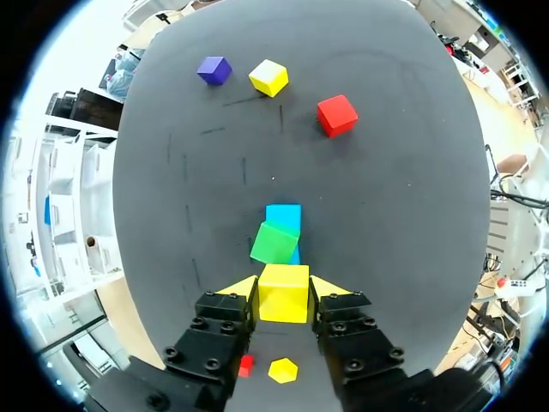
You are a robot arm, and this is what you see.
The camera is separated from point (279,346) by 20.4 cm.
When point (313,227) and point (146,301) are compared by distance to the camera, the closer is point (313,227).
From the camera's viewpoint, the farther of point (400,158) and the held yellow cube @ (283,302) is point (400,158).
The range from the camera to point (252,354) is 21.2 cm.
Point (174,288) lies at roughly 22.3 cm from the camera.
